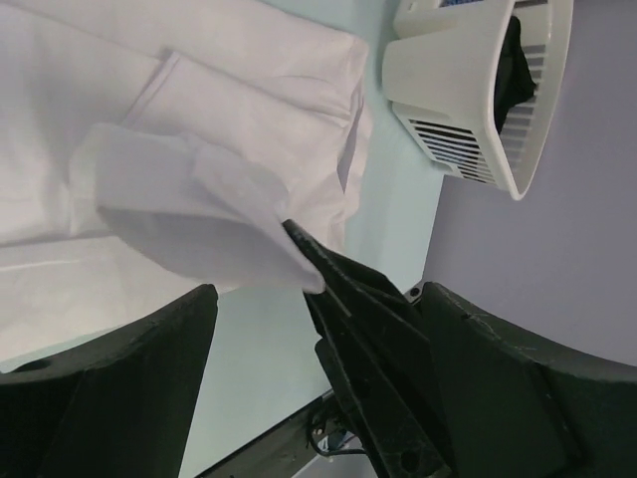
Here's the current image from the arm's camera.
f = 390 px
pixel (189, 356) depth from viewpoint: 0.117m.
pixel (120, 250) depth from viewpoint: 0.285m.
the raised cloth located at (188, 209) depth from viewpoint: 0.155m.
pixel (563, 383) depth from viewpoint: 0.061m.
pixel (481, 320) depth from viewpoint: 0.100m.
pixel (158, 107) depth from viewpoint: 0.282m.
